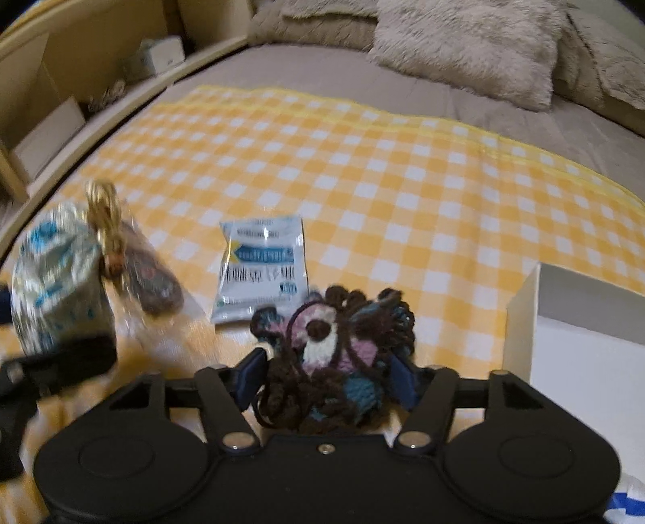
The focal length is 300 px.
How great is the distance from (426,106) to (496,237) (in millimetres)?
251

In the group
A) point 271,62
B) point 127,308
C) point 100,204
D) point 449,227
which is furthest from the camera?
point 271,62

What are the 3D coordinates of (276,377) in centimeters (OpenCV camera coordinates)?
(-2.2, 4.0, 11.7)

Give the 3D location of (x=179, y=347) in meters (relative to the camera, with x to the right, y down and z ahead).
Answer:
(-0.101, 0.046, 0.182)

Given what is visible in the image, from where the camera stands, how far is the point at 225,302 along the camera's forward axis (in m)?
0.194

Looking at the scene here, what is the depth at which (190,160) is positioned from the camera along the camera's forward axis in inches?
11.79

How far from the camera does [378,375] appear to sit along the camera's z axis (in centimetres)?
11.7

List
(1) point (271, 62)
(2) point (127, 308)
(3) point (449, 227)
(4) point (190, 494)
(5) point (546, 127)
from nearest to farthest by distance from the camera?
(4) point (190, 494)
(2) point (127, 308)
(3) point (449, 227)
(5) point (546, 127)
(1) point (271, 62)

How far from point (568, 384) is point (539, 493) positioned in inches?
6.65

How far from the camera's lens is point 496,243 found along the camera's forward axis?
0.219 metres

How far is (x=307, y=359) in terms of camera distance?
0.388ft

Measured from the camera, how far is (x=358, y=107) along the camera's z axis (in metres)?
0.355

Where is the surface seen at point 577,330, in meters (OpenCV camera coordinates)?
(0.182, 0.037, 0.162)

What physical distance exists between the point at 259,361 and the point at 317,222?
154 millimetres

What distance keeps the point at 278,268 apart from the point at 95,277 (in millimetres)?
134

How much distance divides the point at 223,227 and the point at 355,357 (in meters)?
0.168

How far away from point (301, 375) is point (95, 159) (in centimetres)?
45.3

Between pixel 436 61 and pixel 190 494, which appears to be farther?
pixel 436 61

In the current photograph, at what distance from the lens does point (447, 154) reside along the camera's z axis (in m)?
0.281

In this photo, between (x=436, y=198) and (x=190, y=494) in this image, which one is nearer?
(x=190, y=494)

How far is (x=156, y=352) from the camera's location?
0.178 meters

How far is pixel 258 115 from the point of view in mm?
348
